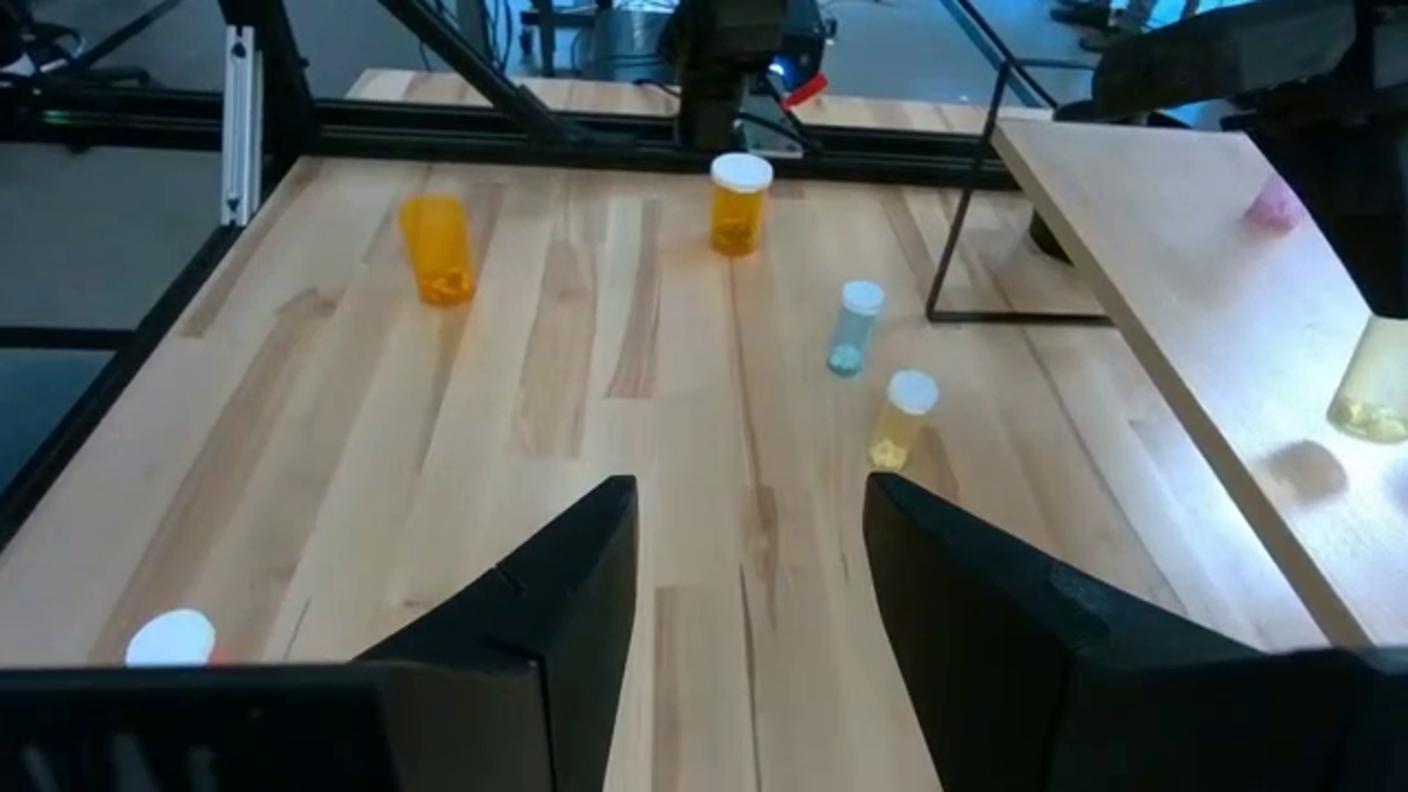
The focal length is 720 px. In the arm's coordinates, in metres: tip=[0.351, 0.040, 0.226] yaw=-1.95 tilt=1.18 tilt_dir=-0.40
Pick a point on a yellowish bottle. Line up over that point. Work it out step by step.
Yellowish bottle: pixel (1367, 416)
Where the gripper would land: below the picture
Error right in the picture ≈ 0.235 m
Error up in the picture ≈ 0.114 m
Picture right, in the arm's axes = (cos(yaw), sin(yaw)) = (cos(-1.95), sin(-1.95)) = (-0.370, -0.929)
Picture up, in the arm's axes = (-sin(yaw), cos(yaw)) = (0.929, -0.370)
Move = error right × picture right + error up × picture up = 0.235 × (-0.370, -0.929) + 0.114 × (0.929, -0.370) = (0.019, -0.260) m
New position = tip + move = (0.351, 0.040) + (0.019, -0.260) = (0.370, -0.220) m
Distance to move = √(0.019² + (-0.260)²) = 0.261 m
Lined up to begin with (within 0.02 m)? 0.261 ≥ 0.02, so no
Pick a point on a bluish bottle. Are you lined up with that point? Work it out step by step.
Bluish bottle: pixel (863, 295)
Where the gripper would land: below the picture
Error right in the picture ≈ 0.099 m
Error up in the picture ≈ 0.295 m
Picture right, in the arm's axes = (cos(yaw), sin(yaw)) = (cos(-1.95), sin(-1.95)) = (-0.370, -0.929)
Picture up, in the arm's axes = (-sin(yaw), cos(yaw)) = (0.929, -0.370)
Move = error right × picture right + error up × picture up = 0.099 × (-0.370, -0.929) + 0.295 × (0.929, -0.370) = (0.237, -0.201) m
New position = tip + move = (0.351, 0.040) + (0.237, -0.201) = (0.588, -0.161) m
Distance to move = √(0.237² + (-0.201)²) = 0.311 m
Lined up (within 0.02 m)? 0.311 ≥ 0.02, so no
